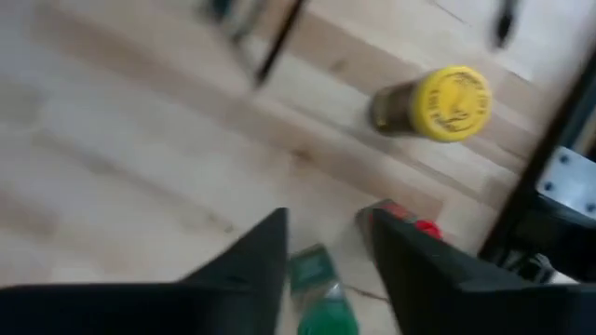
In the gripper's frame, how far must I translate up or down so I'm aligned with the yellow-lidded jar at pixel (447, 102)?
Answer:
It's 1.1 in up in the gripper's frame.
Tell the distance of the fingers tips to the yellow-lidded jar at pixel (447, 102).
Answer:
Distance is 5.0 in.
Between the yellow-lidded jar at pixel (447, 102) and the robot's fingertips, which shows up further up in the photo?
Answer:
The yellow-lidded jar at pixel (447, 102) is further up in the photo.
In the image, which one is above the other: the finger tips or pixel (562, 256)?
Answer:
The finger tips appear above pixel (562, 256) in the image.
